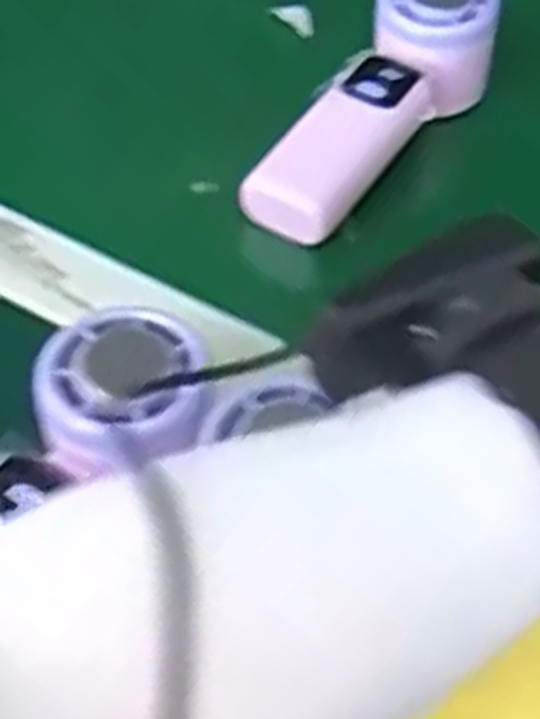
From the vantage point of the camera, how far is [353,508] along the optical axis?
0.285 m

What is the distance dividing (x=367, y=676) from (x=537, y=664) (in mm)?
132

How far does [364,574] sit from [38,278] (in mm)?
270

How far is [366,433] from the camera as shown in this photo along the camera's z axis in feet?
0.956

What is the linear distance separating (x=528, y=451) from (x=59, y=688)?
12.2 centimetres

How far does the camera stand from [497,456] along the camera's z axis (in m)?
0.292

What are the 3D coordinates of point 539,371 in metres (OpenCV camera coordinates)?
(0.066, 0.003, 0.301)

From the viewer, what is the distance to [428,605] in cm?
28.7

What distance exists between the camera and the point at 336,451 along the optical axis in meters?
0.289

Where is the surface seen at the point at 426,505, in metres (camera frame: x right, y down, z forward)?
(0.037, 0.034, 0.288)

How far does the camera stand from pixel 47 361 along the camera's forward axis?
0.404 m

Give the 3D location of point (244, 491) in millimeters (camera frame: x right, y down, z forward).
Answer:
(-6, 30, 282)

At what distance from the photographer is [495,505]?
29.0 centimetres

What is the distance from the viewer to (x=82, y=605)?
0.249m

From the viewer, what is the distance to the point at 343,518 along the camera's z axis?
0.932 ft
